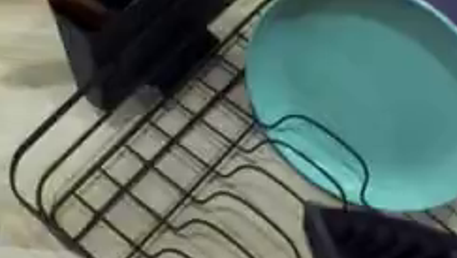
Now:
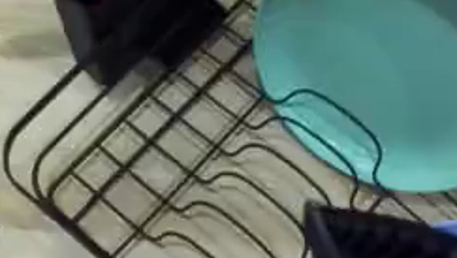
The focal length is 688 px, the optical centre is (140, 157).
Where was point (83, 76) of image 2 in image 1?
[84, 101]
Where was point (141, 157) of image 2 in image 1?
[140, 179]
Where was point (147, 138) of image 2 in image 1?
[146, 161]
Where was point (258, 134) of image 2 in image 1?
[251, 157]
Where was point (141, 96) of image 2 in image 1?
[140, 122]
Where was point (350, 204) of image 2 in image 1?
hidden
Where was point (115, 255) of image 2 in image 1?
out of view
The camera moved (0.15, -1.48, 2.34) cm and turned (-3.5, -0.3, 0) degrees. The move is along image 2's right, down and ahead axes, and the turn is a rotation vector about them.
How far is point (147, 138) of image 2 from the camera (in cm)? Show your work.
In image 1: (146, 161)
Lens distortion: small
Corrected for the turn = (146, 161) rotated by (3.5, 0.3, 0) degrees = (150, 119)
Parallax in y = 119 - 138 = -19 px
Pixels from centre = 119 - 157 = -38 px
Depth = (focal length * move down - pixels from centre * move ahead) / parallax = (688 * (-1.48) - (-38) * 2.34) / (-19) = (-1018.24 - (-88.92)) / (-19) = -929.32 / (-19) = 48.9 cm
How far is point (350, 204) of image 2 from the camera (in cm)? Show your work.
In image 1: hidden, so can't triangulate
Depth by eye: about 47.8 cm
